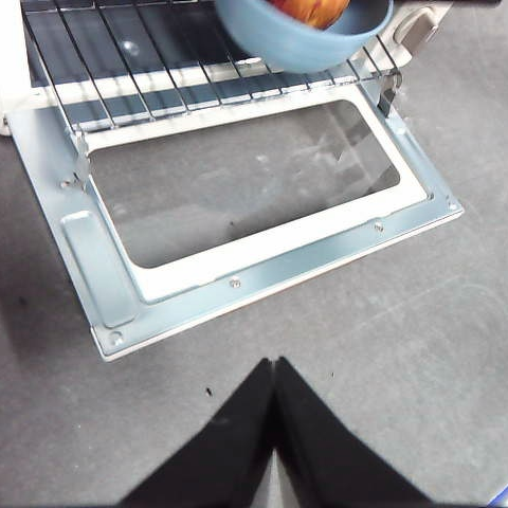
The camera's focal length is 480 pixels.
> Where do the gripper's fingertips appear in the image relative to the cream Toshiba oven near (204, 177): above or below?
Below
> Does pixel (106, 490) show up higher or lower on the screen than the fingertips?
Lower
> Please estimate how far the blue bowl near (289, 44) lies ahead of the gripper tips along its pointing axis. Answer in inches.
8.9 inches
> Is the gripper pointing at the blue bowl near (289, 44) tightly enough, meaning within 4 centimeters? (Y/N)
N
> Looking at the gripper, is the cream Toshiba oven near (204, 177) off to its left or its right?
Left
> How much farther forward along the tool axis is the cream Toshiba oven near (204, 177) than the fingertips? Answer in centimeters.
26.8 centimeters
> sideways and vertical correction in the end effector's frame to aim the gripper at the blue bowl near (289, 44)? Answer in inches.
Right: 0.3 inches, up: 3.5 inches
